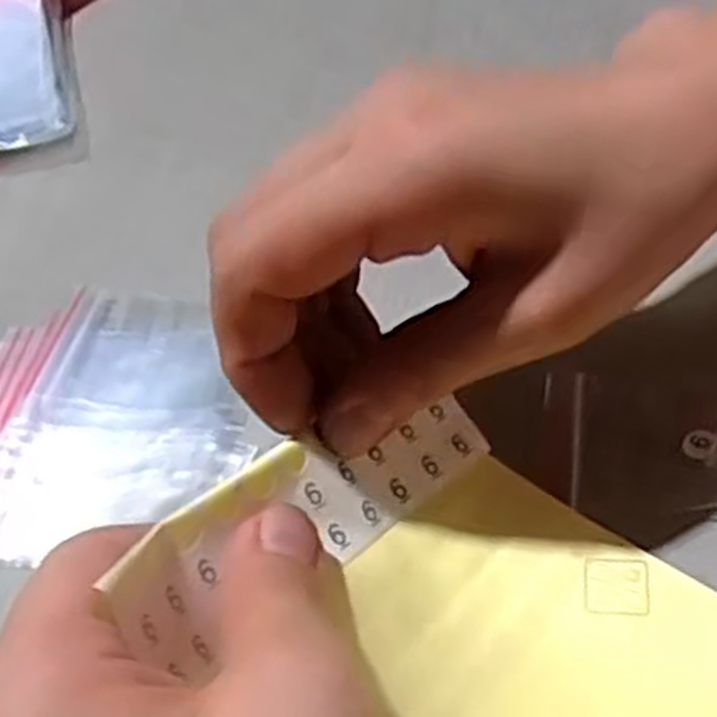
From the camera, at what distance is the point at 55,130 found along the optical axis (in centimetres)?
41.0

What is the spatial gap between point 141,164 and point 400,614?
23.0 cm

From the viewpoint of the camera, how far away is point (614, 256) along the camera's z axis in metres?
0.220

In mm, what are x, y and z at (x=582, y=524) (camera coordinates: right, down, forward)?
(62, 46, 267)

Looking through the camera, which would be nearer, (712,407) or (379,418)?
(379,418)

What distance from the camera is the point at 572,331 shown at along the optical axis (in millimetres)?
226

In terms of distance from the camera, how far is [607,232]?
0.714ft

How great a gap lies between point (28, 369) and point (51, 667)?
179mm

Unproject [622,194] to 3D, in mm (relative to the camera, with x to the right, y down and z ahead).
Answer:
(59, -36, 216)

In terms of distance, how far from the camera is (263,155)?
1.281 ft

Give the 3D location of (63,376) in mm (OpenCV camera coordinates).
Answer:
(-91, 6, 333)

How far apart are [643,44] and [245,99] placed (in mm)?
202

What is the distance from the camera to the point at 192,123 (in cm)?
41.6

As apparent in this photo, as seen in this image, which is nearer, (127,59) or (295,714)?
(295,714)

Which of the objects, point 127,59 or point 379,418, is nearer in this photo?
point 379,418

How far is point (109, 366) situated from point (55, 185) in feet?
0.333

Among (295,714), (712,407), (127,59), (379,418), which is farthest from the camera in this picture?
(127,59)

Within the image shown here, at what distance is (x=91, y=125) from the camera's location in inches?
16.54

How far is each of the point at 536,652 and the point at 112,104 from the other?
29.3 centimetres

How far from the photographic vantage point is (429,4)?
0.423m

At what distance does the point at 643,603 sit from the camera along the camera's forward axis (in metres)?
0.249

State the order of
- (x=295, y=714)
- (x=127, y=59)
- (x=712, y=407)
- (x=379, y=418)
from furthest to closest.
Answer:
(x=127, y=59) → (x=712, y=407) → (x=379, y=418) → (x=295, y=714)
